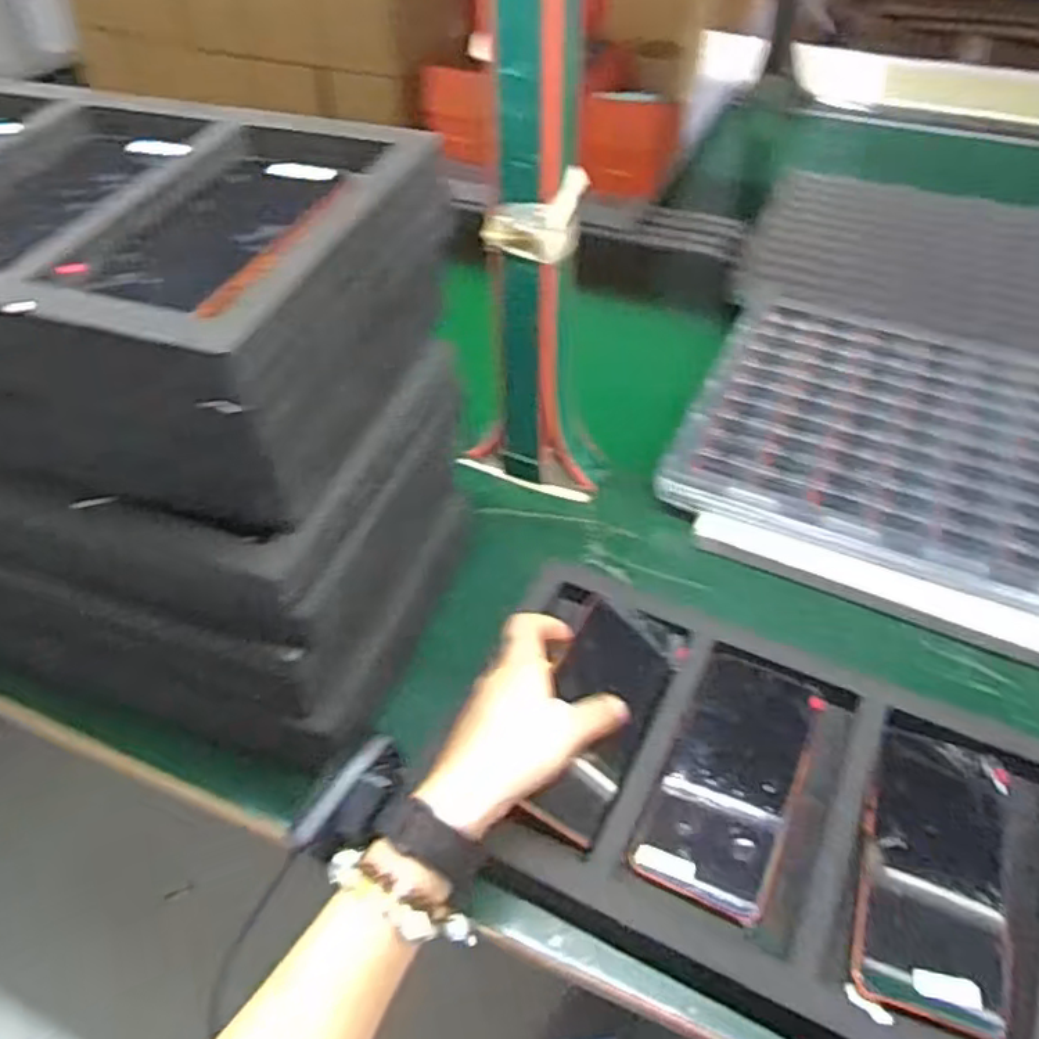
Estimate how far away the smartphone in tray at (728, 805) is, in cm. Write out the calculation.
Edges: (775, 667), (687, 899)
Physical size ≈ 15.4 cm
Size in pixels = √((775 - 687)² + (899 - 667)²) = 248 px
Focal length ≈ 850 px
Depth = focal length · physical size / size in pixels = 850 · 15.4 / 248 = 52.8 cm
